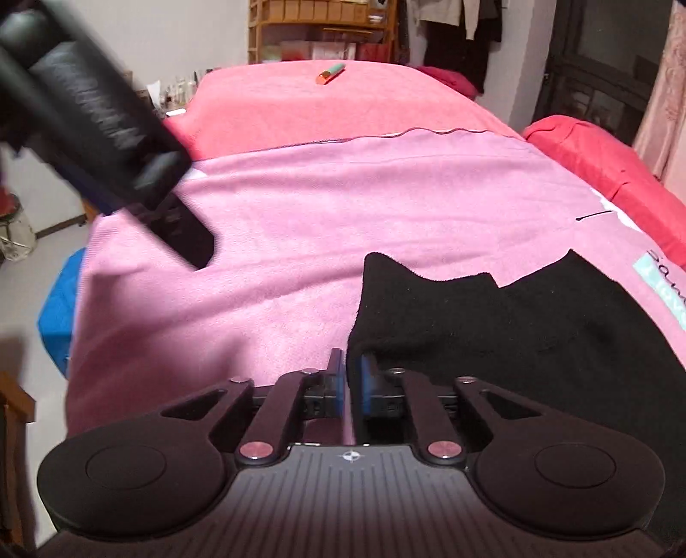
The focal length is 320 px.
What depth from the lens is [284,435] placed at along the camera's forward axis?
6.2 cm

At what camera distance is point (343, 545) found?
34mm

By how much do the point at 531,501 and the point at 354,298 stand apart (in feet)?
0.555

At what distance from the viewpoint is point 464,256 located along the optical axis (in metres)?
0.254

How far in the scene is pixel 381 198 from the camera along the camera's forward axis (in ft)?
0.977

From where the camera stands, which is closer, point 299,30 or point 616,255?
point 616,255

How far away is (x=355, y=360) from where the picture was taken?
14.4 cm

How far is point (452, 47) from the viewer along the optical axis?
1528 mm

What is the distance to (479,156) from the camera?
0.367m

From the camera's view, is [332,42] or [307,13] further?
[332,42]

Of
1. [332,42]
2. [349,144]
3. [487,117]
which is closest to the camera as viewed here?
[349,144]

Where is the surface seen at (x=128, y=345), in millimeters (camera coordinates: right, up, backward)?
(-134, -40, -157)

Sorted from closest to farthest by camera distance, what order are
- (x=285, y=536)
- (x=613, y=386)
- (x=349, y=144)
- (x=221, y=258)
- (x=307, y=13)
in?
1. (x=285, y=536)
2. (x=613, y=386)
3. (x=221, y=258)
4. (x=349, y=144)
5. (x=307, y=13)

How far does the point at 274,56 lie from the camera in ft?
4.229

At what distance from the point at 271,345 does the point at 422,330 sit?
82 mm

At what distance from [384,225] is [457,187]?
0.118 metres

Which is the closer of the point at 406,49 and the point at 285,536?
the point at 285,536

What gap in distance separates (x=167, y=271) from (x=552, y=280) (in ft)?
0.997

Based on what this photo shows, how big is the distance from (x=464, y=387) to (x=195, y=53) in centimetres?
182.0

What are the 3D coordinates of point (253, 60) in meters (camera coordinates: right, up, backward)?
(-0.479, 1.076, -1.264)

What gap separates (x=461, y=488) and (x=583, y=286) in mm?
263

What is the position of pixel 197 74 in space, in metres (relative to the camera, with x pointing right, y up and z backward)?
(-0.795, 1.063, -1.280)

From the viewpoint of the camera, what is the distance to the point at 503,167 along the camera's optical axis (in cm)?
36.5
